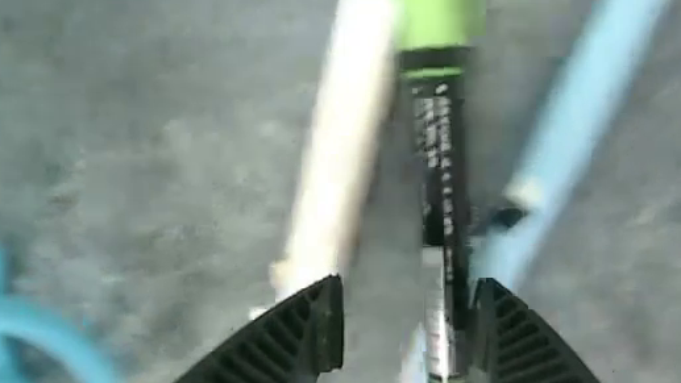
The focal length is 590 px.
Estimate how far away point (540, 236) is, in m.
0.141
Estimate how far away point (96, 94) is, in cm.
13.5
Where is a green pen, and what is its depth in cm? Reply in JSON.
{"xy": [434, 152], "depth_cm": 12.7}
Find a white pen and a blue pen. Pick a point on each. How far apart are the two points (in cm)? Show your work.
White pen: pixel (343, 125), depth ≈ 13.0 cm
Blue pen: pixel (592, 86), depth ≈ 12.8 cm
Gap in the image plane ≈ 5.4 cm
Depth gap = 13.0 - 12.8 = 0.2 cm
Total distance = √(gap in the image plane² + depth gap²) = √(5.4² + 0.2²) = 5.4 cm
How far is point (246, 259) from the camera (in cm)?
14.4
